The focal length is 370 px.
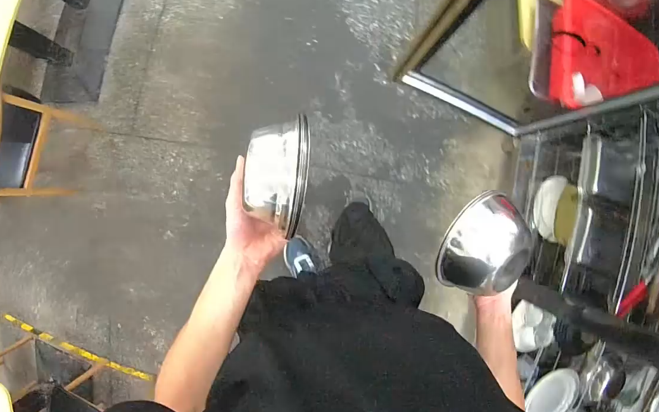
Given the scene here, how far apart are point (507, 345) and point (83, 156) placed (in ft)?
5.40

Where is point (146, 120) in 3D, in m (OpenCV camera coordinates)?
(-0.774, -0.366, 1.384)

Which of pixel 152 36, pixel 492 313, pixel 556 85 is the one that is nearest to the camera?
pixel 492 313

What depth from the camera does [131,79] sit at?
138.6 cm

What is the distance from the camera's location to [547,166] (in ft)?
4.21

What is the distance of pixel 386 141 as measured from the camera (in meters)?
1.47

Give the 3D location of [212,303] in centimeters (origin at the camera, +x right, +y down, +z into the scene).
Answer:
(-14.6, 12.4, 43.4)

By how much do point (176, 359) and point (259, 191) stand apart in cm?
23.1

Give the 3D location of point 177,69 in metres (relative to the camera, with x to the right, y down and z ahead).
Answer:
(-0.646, -0.590, 1.391)

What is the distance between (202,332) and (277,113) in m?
1.11

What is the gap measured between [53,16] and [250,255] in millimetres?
1909

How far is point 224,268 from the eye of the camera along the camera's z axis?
458mm

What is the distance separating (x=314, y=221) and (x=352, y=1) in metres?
0.96

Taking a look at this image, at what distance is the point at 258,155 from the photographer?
403 mm

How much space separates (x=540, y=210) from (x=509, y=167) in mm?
290

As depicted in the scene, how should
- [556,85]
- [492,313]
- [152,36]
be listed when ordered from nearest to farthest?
[492,313] → [556,85] → [152,36]

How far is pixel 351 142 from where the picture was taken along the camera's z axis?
1.45 meters

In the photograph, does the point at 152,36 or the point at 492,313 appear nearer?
the point at 492,313

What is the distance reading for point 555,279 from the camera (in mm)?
1278

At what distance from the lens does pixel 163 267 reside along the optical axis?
56.54 inches

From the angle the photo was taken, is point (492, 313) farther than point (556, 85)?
No

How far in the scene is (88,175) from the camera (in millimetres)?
1342
